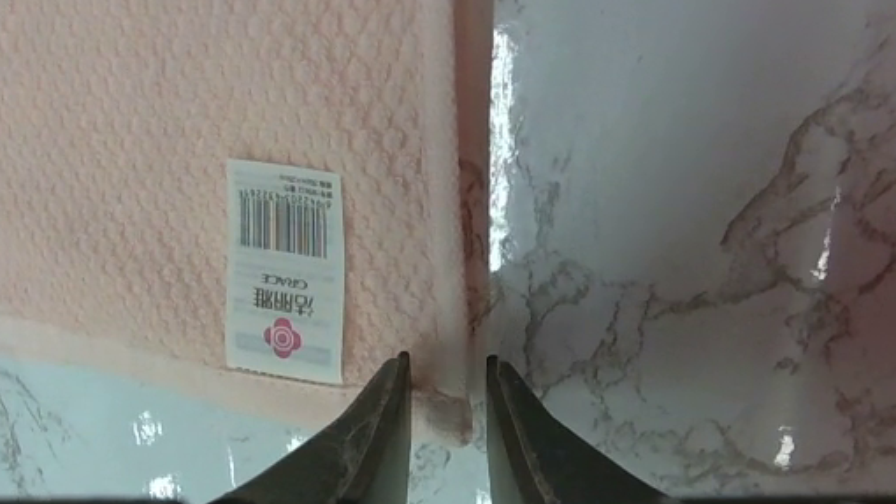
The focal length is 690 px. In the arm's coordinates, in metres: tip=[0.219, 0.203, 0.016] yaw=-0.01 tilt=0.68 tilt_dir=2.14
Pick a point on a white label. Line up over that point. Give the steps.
White label: at (285, 320)
Spot straight below the gripper: (455, 366)
Offset right in the image ~ -0.044 m
Offset up in the image ~ 0.005 m
Image right, in the arm's axes = (cos(yaw), sin(yaw)) = (cos(-0.01), sin(-0.01)) = (1.000, -0.010)
Image up, in the arm's axes = (-sin(yaw), cos(yaw)) = (0.010, 1.000)
Move = offset right * image right + offset up * image up = -0.044 * (1.000, -0.010) + 0.005 * (0.010, 1.000) = (-0.044, 0.005) m
Target = tip + move = (0.219, 0.203) + (-0.044, 0.005) = (0.175, 0.208) m
Distance to move = sqrt((-0.044)**2 + 0.005**2) = 0.044 m
Lined up before the move (within 0.02 m)? 0.044 >= 0.02, so no
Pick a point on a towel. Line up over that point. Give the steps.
Towel: at (125, 23)
Spot straight below the gripper: (455, 366)
Offset right in the image ~ -0.082 m
Offset up in the image ~ 0.074 m
Image right, in the arm's axes = (cos(yaw), sin(yaw)) = (cos(-0.01), sin(-0.01)) = (1.000, -0.010)
Image up, in the arm's axes = (-sin(yaw), cos(yaw)) = (0.010, 1.000)
Move = offset right * image right + offset up * image up = -0.082 * (1.000, -0.010) + 0.074 * (0.010, 1.000) = (-0.081, 0.075) m
Target = tip + move = (0.219, 0.203) + (-0.081, 0.075) = (0.138, 0.278) m
Distance to move = sqrt((-0.081)**2 + 0.075**2) = 0.110 m
Lined up before the move (within 0.02 m)? 0.110 >= 0.02, so no
